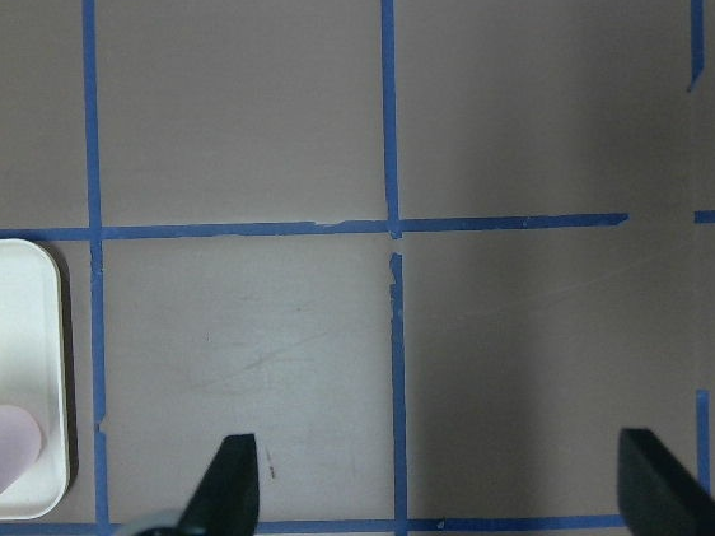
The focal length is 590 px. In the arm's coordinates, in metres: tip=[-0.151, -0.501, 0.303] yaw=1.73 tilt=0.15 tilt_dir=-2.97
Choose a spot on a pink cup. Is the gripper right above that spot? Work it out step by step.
Pink cup: at (8, 428)
Going straight down, the gripper lands at: (409, 319)
Gap right in the image ≈ -0.303 m
Gap up in the image ≈ -0.072 m
Image right, in the arm's axes = (cos(yaw), sin(yaw)) = (cos(1.73), sin(1.73)) = (-0.159, 0.987)
Image up, in the arm's axes = (-sin(yaw), cos(yaw)) = (-0.987, -0.159)
Move = gap right × image right + gap up × image up = -0.303 × (-0.159, 0.987) + (-0.072) × (-0.987, -0.159) = (0.119, -0.288) m
Goal = tip + move = (-0.151, -0.501) + (0.119, -0.288) = (-0.032, -0.789) m
Distance to move = √(0.119² + (-0.288)²) = 0.312 m
Lined up (within 0.02 m)? 0.312 ≥ 0.02, so no
